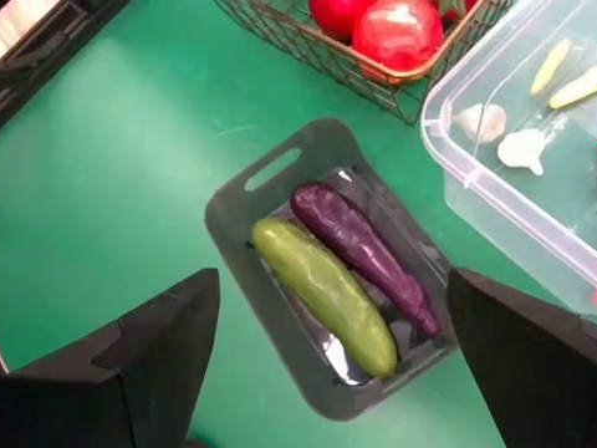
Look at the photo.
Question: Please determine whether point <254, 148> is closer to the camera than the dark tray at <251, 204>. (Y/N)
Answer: N

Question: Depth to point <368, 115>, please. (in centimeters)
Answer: about 40.5 centimeters

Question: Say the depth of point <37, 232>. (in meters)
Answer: about 0.485 meters

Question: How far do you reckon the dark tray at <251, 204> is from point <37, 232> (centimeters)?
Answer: about 29.6 centimeters

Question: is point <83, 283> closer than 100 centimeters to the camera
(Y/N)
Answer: Y

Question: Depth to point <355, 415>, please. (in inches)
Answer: about 10.3 inches

